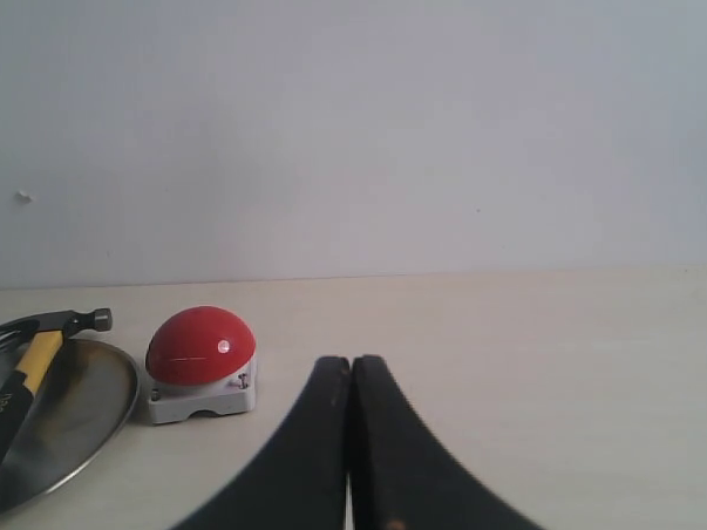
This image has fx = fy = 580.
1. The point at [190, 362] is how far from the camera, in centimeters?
44.7
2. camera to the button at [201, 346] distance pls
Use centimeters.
45.6
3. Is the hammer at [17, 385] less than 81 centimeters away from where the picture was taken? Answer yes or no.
yes
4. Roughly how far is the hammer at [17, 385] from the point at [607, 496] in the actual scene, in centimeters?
45.4
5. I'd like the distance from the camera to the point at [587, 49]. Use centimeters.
60.4
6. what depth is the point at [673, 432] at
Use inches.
17.8
